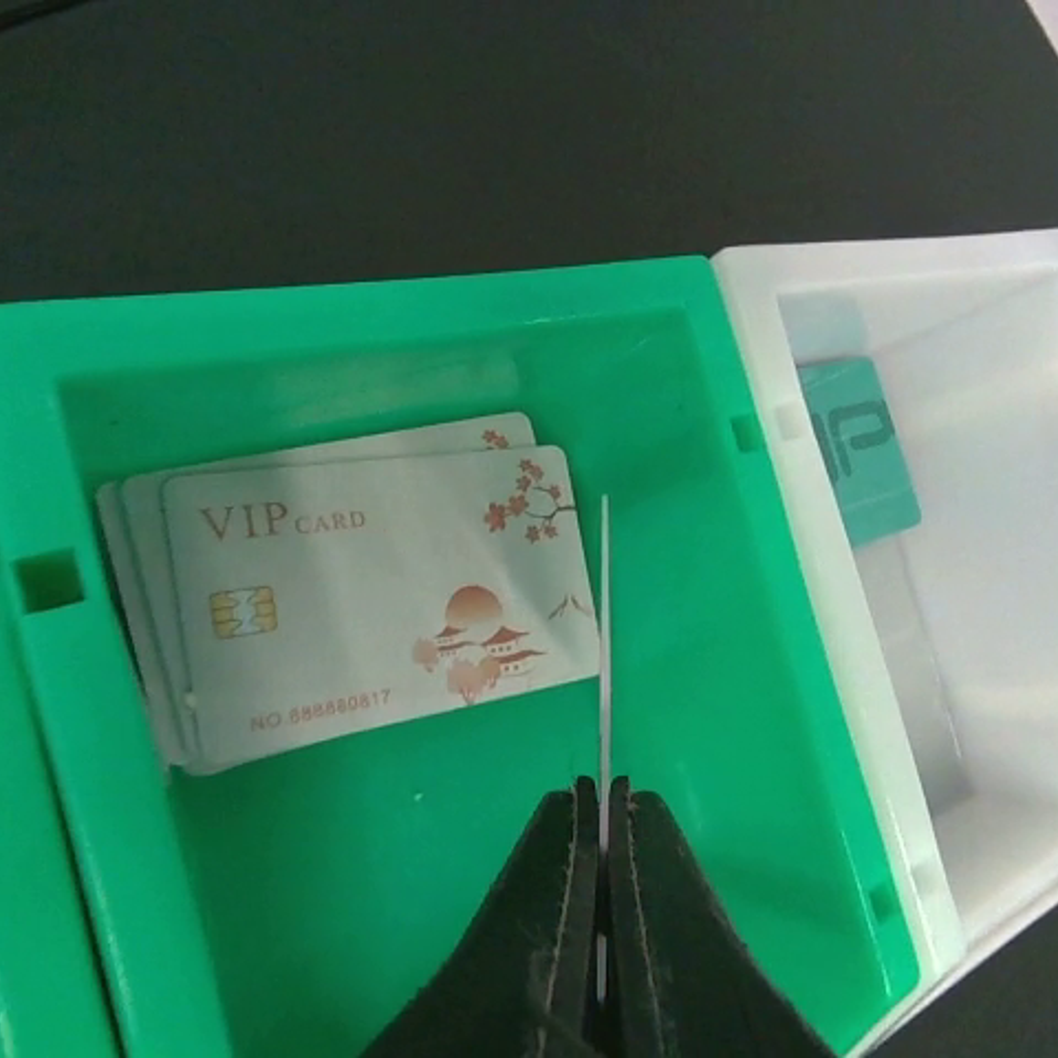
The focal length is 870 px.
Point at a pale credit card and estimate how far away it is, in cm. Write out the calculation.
Position in the image: (358, 596)
Opposite edges: (184, 624), (582, 558)
Span in pixels = √((582 − 184)² + (624 − 558)²) = 403 px
Physical span ≈ 8.3 cm
Depth = focal length × physical span / span in pixels = 870 × 8.3 / 403 = 17.9 cm
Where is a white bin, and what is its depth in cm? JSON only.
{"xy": [1032, 633], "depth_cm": 24.9}
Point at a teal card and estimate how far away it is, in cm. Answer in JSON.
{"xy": [851, 419], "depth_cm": 25.5}
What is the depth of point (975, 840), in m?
0.25
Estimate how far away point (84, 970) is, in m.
0.10
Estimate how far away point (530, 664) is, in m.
0.19
